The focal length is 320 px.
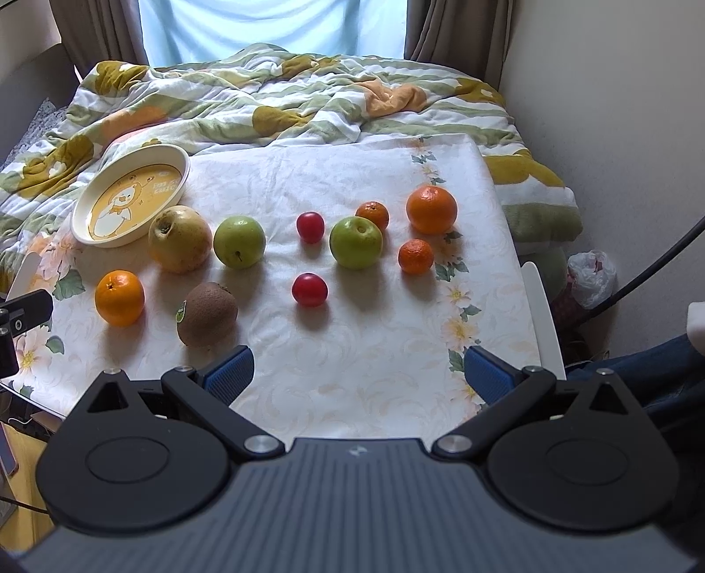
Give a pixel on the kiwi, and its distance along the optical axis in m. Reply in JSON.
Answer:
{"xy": [207, 314], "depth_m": 0.253}

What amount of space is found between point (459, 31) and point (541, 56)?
17.18 inches

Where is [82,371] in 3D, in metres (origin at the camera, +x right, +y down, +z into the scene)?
(-0.286, 0.106, 0.242)

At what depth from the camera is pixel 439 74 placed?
1.038 m

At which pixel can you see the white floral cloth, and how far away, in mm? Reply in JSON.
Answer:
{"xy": [353, 361], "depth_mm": 274}

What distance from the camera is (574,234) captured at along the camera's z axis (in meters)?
0.546

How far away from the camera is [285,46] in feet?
4.146

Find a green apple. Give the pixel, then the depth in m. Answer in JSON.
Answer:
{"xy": [239, 242], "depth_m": 0.296}

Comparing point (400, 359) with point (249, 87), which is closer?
point (400, 359)

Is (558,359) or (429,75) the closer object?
(558,359)

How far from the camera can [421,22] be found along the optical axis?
108.2cm

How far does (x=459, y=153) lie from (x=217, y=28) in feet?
4.733

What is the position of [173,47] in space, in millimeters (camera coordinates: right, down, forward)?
(-914, -1115, 1171)

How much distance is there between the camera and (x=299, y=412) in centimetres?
24.5

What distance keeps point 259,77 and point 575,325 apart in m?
1.219

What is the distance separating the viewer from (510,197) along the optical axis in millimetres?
558

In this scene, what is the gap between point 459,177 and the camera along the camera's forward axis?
1.355 ft

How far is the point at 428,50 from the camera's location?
1.169 m

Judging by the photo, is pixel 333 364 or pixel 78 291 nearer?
pixel 333 364

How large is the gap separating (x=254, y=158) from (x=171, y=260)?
206 millimetres

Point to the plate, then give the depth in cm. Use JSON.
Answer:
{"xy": [88, 220], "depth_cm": 34.7}
